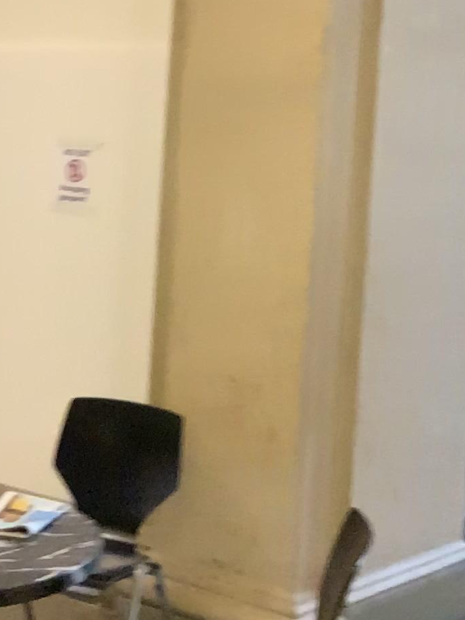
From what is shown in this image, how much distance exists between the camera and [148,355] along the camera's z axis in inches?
185

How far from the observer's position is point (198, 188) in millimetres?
3525

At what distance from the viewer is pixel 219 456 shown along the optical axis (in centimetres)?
358

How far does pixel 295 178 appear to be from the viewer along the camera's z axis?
3.36m

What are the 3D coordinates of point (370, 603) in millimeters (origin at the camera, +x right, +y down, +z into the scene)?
(453, 955, 3674)

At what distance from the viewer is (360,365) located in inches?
142

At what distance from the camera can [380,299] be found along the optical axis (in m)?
3.60

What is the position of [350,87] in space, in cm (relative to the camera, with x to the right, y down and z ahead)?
(37, -69, 332)

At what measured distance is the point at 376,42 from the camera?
11.1ft

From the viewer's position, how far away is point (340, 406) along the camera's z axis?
3.54 meters

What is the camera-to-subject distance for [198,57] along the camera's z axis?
3.48 metres
